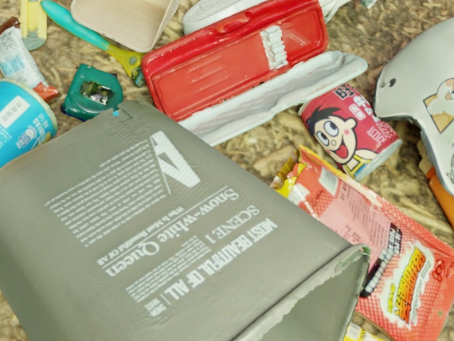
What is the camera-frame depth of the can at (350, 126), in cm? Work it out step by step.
Edge pixels: (318, 96), (380, 164)
Real size across the line of sight ~ 9.6 cm
Size in the image = sqrt((380 - 318)**2 + (164 - 96)**2) = 92 px
Focal length ~ 730 px
Distance from the camera = focal length * real size / size in the image = 730 * 9.6 / 92 = 76.2 cm
